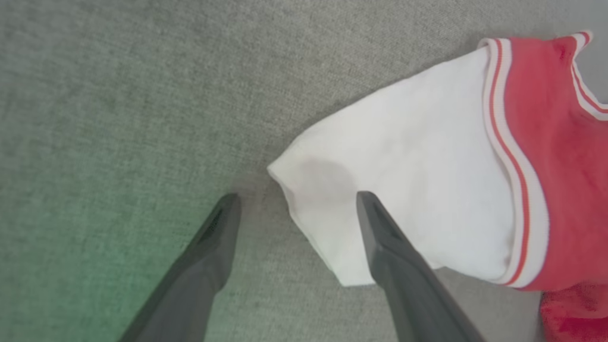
Compare the depth of the point at (376, 297) and the point at (47, 258). Which is farther? Reply in plain English.
Between the point at (376, 297) and the point at (47, 258), the greater distance from the camera belongs to the point at (376, 297).
Give the depth of the point at (303, 154) relative to the camera. Reply in plain English.
The camera is separated from the point at (303, 154) by 11.3 cm.
What distance separates the point at (273, 206) from the camera? Reply in plain English.
From the lens, the point at (273, 206) is about 11.3 cm away.
